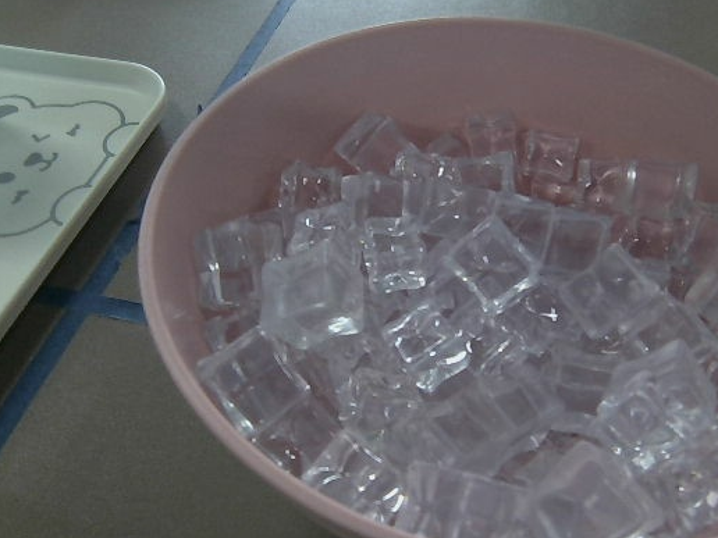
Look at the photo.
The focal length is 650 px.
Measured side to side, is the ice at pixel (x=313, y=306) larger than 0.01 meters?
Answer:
Yes.
